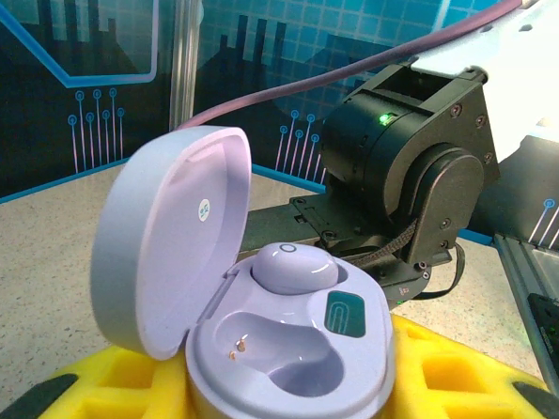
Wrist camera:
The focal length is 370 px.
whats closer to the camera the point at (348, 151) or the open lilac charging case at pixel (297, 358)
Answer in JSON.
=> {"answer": "open lilac charging case at pixel (297, 358)"}
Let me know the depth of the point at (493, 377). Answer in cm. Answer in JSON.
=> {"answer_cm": 6.1}
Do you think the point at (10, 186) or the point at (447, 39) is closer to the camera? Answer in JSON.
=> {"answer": "point at (447, 39)"}
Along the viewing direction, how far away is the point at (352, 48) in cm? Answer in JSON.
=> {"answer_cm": 69.6}
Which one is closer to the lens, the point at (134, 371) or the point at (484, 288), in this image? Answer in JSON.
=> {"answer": "point at (134, 371)"}
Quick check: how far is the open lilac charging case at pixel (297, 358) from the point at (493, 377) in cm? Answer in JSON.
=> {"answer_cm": 3.4}
